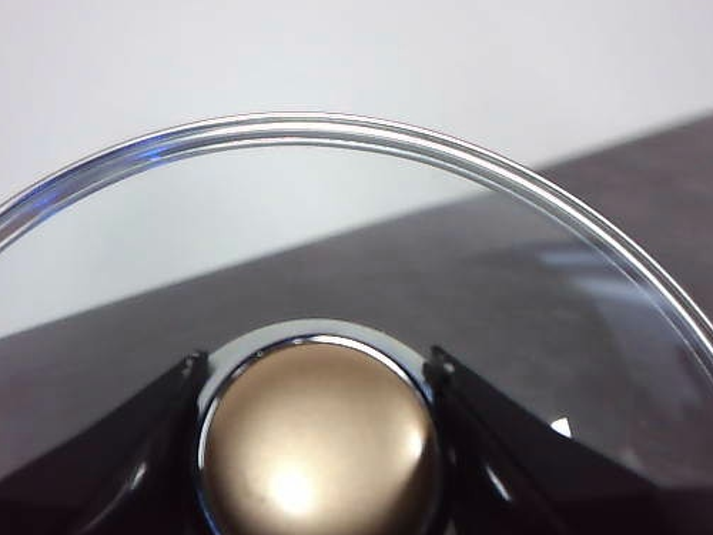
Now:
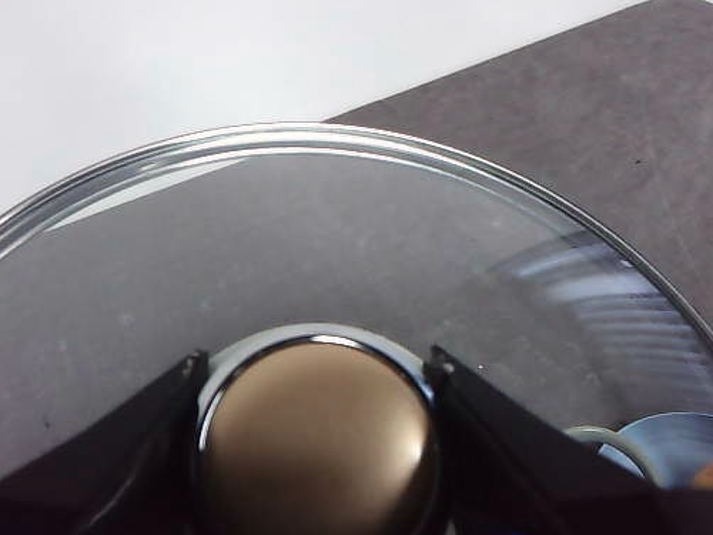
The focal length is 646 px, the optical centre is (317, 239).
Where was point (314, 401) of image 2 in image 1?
moved
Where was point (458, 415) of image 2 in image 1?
on the gripper
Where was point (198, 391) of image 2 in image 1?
on the gripper
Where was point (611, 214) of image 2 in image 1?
hidden
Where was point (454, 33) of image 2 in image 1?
[525, 138]
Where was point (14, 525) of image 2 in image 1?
on the gripper
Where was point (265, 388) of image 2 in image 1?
moved
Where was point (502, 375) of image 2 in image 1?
hidden
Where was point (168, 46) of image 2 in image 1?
hidden
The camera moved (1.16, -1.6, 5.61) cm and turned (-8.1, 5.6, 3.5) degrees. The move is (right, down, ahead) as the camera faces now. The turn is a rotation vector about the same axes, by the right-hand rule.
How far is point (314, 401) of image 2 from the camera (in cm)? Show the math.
Same point in image 1: it moved, so can't triangulate
Depth: about 10.5 cm
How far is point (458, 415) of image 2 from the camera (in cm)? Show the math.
Same point in image 1: it moves with the camera, so can't triangulate
Depth: about 10.6 cm
